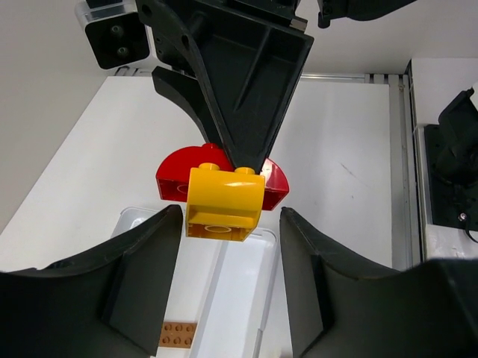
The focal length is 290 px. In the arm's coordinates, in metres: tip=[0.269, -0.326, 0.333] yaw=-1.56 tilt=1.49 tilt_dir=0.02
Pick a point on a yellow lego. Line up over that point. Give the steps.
Yellow lego: pixel (225, 199)
Spot straight below the gripper: (227, 214)
Gap right in the picture ≈ 0.005 m
Gap up in the picture ≈ -0.007 m (measured in the arm's xy plane; from this camera angle, the point appears above the landing spot)
Picture right, in the arm's axes = (cos(yaw), sin(yaw)) = (cos(-1.56), sin(-1.56)) = (0.011, -1.000)
Picture up, in the arm's axes = (-sin(yaw), cos(yaw)) = (1.000, 0.011)
Move = gap right × picture right + gap up × picture up = 0.005 × (0.011, -1.000) + (-0.007) × (1.000, 0.011) = (-0.007, -0.005) m
New position = tip + move = (0.269, -0.326) + (-0.007, -0.005) = (0.262, -0.331) m
Distance to move = √((-0.007)² + (-0.005)²) = 0.009 m
Lined up to begin with (within 0.02 m)? 0.009 < 0.02, so yes
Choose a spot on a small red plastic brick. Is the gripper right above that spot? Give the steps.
Small red plastic brick: pixel (173, 171)
Spot straight below the gripper: (227, 214)
Gap right in the picture ≈ -0.021 m
Gap up in the picture ≈ 0.011 m
Picture right, in the arm's axes = (cos(yaw), sin(yaw)) = (cos(-1.56), sin(-1.56)) = (0.011, -1.000)
Picture up, in the arm's axes = (-sin(yaw), cos(yaw)) = (1.000, 0.011)
Move = gap right × picture right + gap up × picture up = -0.021 × (0.011, -1.000) + 0.011 × (1.000, 0.011) = (0.011, 0.021) m
New position = tip + move = (0.269, -0.326) + (0.011, 0.021) = (0.280, -0.305) m
Distance to move = √(0.011² + 0.021²) = 0.024 m
Lined up (within 0.02 m)? 0.024 ≥ 0.02, so no
